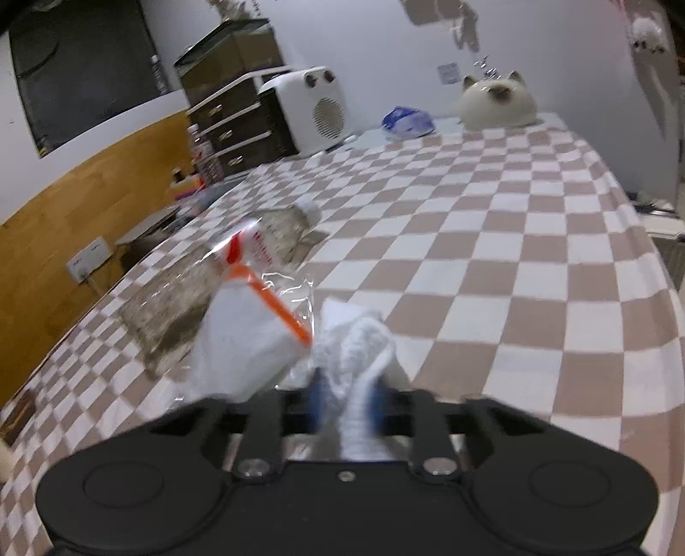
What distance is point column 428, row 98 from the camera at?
I'd estimate 735 mm.
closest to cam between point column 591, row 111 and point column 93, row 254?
The closer one is point column 591, row 111.
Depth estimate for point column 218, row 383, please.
The camera is 172 mm from point column 218, row 383.
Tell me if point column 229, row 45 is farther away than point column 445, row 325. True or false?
true
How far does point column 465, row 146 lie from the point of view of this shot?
Somewhere near 464 mm.
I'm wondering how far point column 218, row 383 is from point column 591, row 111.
It comes to 935 mm.
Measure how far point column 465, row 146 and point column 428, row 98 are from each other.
Best guess: 403 mm.
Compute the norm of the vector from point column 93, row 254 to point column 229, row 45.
It comes to 804 mm.
